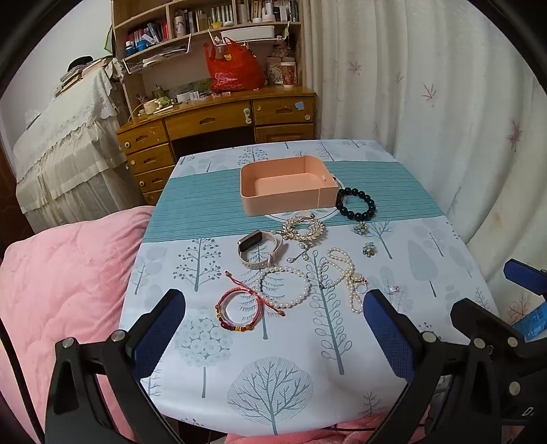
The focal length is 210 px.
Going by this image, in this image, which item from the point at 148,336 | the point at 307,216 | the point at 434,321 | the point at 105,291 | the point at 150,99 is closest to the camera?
the point at 148,336

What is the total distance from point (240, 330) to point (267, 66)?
153.7 centimetres

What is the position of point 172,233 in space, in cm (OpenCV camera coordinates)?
(-19.8, 0.3, 38.3)

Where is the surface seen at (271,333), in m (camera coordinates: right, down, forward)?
(-0.001, 0.132, 0.249)

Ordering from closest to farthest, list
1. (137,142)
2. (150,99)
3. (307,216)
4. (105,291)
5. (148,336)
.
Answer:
(148,336), (307,216), (105,291), (137,142), (150,99)

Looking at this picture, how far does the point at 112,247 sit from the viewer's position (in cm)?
53.1

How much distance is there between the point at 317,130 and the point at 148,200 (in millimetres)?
1222

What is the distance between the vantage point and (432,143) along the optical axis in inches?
14.47

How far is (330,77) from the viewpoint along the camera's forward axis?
75.3 cm

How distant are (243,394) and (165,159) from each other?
1273 mm

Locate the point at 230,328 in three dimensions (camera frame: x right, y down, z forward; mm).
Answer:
(-55, 126, 251)

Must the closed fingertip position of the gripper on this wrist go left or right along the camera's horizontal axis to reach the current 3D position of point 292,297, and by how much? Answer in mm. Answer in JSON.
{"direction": "right", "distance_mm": 28}

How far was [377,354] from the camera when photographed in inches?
8.34

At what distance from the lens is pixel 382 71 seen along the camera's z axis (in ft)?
1.52

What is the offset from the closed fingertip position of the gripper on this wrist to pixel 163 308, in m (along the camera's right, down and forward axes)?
(-0.052, 0.002, -0.044)

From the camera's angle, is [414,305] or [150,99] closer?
[414,305]

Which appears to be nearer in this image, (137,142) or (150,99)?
(137,142)

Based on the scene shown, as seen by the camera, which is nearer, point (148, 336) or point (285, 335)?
point (148, 336)

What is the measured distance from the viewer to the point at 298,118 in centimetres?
103.9

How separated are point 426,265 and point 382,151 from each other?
16.83 inches

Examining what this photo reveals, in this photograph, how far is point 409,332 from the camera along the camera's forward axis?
0.215 feet

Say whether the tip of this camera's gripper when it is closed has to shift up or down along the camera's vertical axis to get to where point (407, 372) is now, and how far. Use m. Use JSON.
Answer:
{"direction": "down", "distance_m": 0.020}

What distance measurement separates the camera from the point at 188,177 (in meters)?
0.52

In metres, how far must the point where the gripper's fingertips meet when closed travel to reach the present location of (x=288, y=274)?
0.18

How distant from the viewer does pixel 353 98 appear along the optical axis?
2.192 feet

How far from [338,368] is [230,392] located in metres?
0.14

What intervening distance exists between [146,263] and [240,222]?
195 mm
